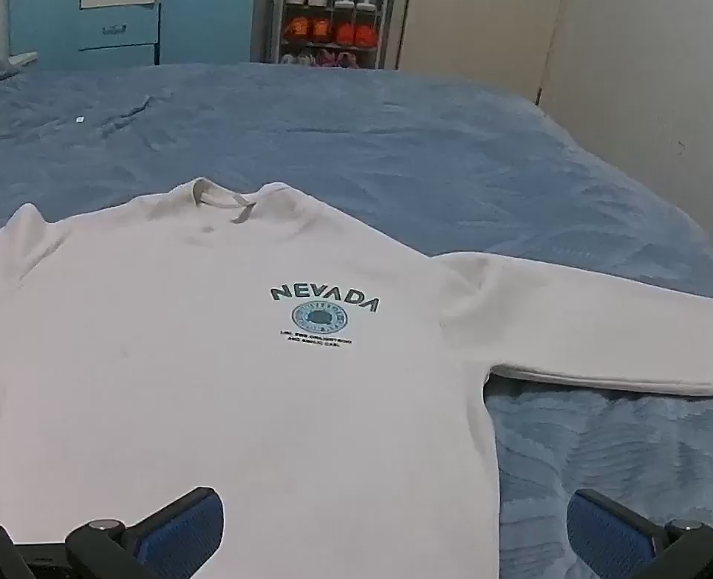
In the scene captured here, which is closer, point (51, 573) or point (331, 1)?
point (51, 573)

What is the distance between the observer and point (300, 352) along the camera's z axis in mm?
427

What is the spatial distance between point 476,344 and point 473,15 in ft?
8.434

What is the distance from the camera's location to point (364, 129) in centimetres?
91.4

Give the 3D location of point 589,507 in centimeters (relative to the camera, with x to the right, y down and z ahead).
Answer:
(5.3, 4.9, 11.2)

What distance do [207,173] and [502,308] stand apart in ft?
1.425

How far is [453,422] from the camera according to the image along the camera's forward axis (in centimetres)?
37.5

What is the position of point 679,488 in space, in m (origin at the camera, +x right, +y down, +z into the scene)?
(0.233, 0.138, 0.330)

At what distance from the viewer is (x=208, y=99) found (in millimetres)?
1062

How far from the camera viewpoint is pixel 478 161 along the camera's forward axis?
2.628ft

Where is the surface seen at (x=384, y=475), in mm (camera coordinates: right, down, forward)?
(17, 117, 334)

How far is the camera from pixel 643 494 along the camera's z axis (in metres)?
0.330

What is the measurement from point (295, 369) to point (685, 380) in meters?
0.327

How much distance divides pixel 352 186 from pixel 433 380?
1.158 feet

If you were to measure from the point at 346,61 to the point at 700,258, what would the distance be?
223.5cm

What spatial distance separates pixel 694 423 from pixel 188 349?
41.5cm

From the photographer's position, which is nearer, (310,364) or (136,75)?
(310,364)

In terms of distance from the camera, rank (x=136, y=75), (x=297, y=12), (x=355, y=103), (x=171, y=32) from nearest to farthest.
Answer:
(x=355, y=103)
(x=136, y=75)
(x=171, y=32)
(x=297, y=12)

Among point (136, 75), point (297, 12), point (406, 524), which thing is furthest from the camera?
point (297, 12)

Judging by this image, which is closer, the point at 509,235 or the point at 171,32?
the point at 509,235

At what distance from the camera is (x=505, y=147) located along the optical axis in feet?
2.871

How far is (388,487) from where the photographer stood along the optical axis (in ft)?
1.072

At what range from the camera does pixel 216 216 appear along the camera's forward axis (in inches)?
23.84
